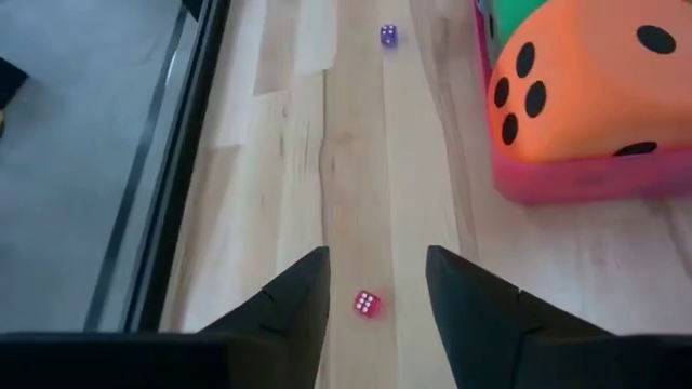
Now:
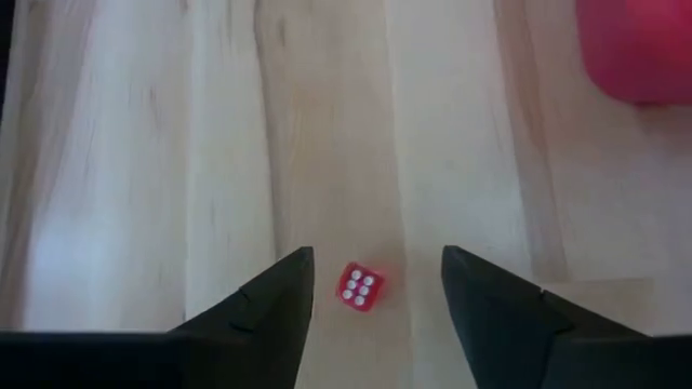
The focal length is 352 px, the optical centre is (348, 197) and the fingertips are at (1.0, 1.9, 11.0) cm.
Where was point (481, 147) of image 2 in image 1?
[439, 231]
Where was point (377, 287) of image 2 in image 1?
[376, 303]
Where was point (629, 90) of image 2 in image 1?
[521, 192]
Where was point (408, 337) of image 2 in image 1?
[393, 335]
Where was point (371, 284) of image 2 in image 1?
[372, 300]
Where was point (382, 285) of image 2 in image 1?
[379, 302]
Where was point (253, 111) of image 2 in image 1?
[315, 208]
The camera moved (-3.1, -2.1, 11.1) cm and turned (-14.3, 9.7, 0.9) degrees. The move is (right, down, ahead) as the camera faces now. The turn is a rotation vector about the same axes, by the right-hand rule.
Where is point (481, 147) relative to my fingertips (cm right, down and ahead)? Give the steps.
Match in image 1: (439, 231)
Lens distortion: small
With the camera's turn undone = (439, 231) rotated by (14.3, -9.7, -0.9) degrees = (378, 142)
Disparity in x = 378 - 481 = -103 px
Pixels from centre = 378 - 348 = 30 px
Depth = (focal length * move right - pixels from centre * move ahead) / disparity = (352 * (-3.1) - 30 * 11.1) / (-103) = (-1091.2 - 333) / (-103) = -1424.2 / (-103) = 13.8 cm
Right of the camera = (x - centre x) * depth / focal length = (481 - 348) * 13.8 / 352 = 5.2 cm
Down from the camera = (y - centre y) * depth / focal length = (147 - 197) * 13.8 / 352 = -2.0 cm
From the fingertips = (right, down, depth) - fingertips = (5.2, -2.0, 13.8) - (1.0, 1.9, 11.0) = (4.2, -3.9, 2.8) cm
Between the fingers? no
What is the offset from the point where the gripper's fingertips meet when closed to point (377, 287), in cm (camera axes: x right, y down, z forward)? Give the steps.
Match in image 1: (376, 303)
Lens distortion: small
With the camera's turn undone = (376, 303) rotated by (14.3, -9.7, -0.9) degrees = (317, 212)
Disparity in y = 212 - 287 = -75 px
Pixels from centre = 212 - 197 = 15 px
Depth = (focal length * move down - pixels from centre * move ahead) / disparity = (352 * (-2.1) - 15 * 11.1) / (-75) = (-739.2 - 166.5) / (-75) = -905.7 / (-75) = 12.1 cm
Right of the camera = (x - centre x) * depth / focal length = (377 - 348) * 12.1 / 352 = 1.0 cm
Down from the camera = (y - centre y) * depth / focal length = (287 - 197) * 12.1 / 352 = 3.1 cm
From the fingertips = (right, down, depth) - fingertips = (1.0, 3.1, 12.1) - (1.0, 1.9, 11.0) = (0.0, 1.2, 1.1) cm
Between the fingers? maybe
